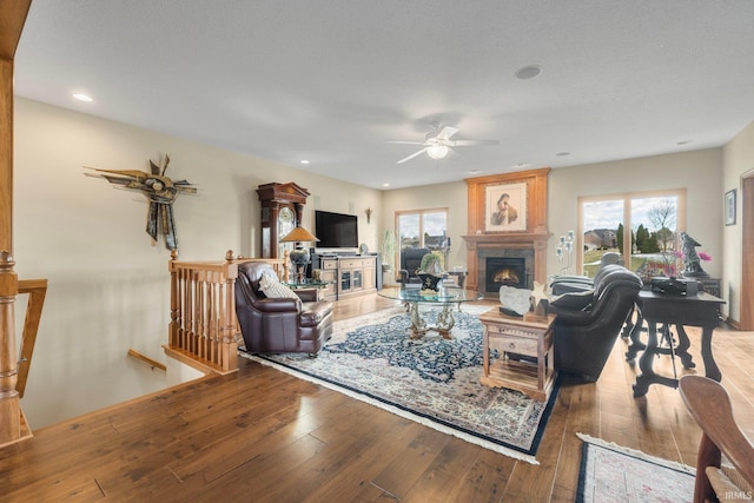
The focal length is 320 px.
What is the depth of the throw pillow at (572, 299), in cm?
283.6
